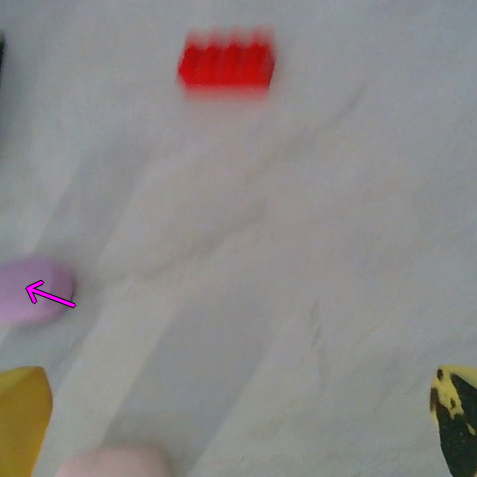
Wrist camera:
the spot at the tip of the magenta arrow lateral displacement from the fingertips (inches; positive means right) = -5.1
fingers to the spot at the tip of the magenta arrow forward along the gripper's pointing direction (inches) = 5.3
